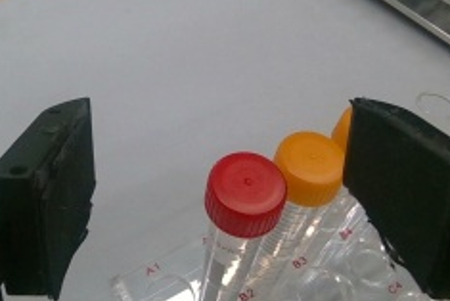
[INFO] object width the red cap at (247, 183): 0.020 meters.
